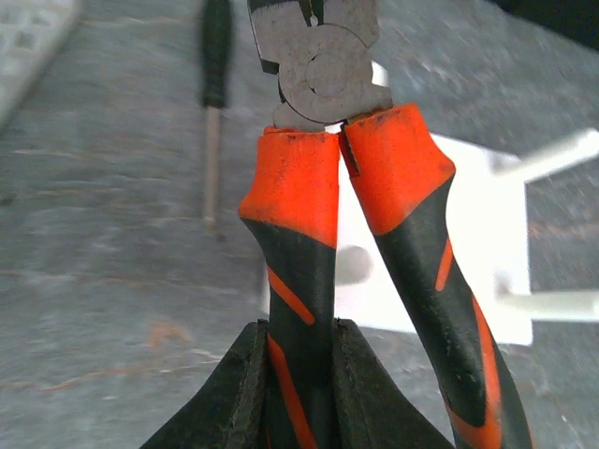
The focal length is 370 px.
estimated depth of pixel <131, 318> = 6.9 inches
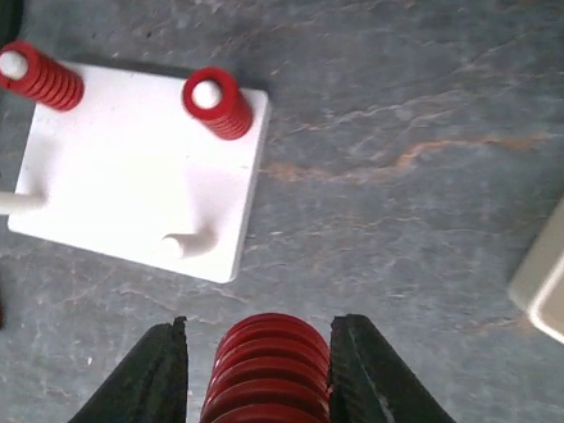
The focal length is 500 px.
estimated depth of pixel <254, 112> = 12.3 inches
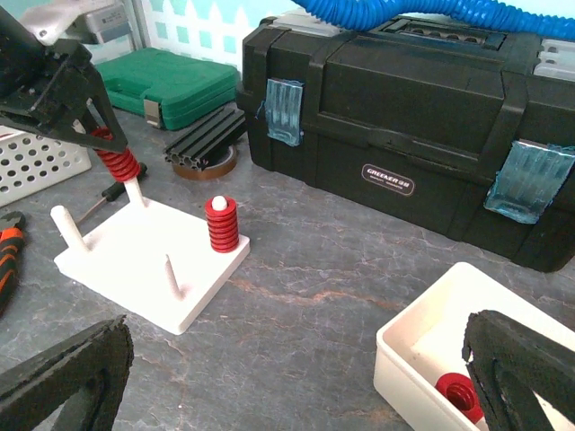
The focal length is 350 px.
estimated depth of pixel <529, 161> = 11.7 inches
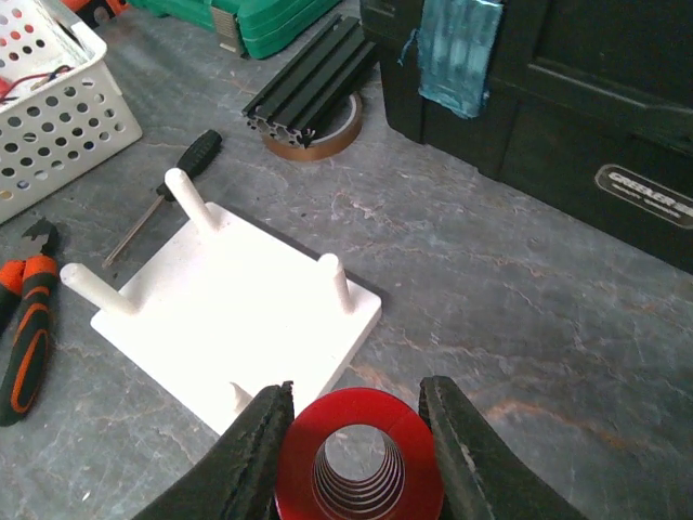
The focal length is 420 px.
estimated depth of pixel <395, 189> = 12.9 inches
